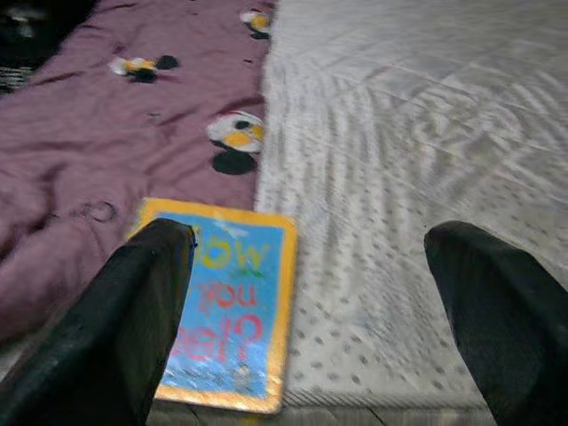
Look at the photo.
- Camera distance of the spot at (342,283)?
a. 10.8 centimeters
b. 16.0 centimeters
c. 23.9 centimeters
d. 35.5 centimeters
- d.
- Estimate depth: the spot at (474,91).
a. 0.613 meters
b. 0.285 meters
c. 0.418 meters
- a.
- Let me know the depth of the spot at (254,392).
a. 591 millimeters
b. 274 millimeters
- b.
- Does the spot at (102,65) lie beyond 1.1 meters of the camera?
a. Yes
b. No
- b.
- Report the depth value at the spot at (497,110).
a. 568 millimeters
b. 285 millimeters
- a.
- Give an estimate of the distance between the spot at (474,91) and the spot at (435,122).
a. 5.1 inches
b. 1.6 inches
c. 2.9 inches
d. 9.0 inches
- a.
